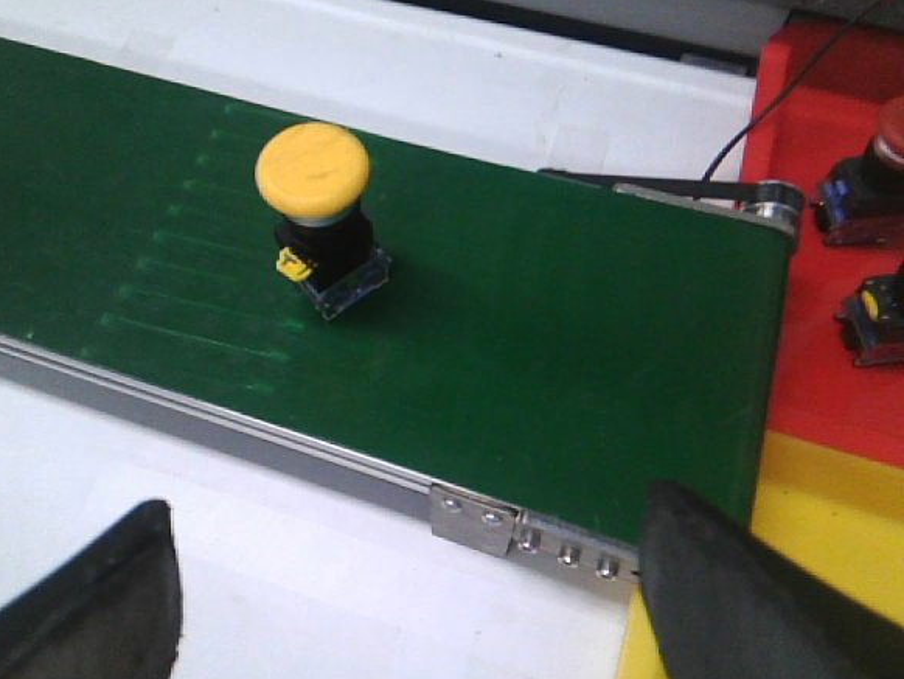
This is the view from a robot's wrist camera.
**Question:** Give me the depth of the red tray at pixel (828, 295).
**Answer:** approx. 38.3 cm

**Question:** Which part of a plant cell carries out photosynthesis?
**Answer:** The chloroplast

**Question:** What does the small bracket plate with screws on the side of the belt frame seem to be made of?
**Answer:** Metal

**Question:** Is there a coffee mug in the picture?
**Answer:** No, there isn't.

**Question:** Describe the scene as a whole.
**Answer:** A push button with a round, mushroom-shaped cap stands on a green conveyor belt over a white surface. Red and yellow trays sit past the end of the belt, and the red one holds similar parts. Two dark gripper fingers show at the bottom of the view.

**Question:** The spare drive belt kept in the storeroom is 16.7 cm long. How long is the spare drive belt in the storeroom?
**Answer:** The spare drive belt is 16.7 cm long.

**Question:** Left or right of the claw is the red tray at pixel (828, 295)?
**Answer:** right

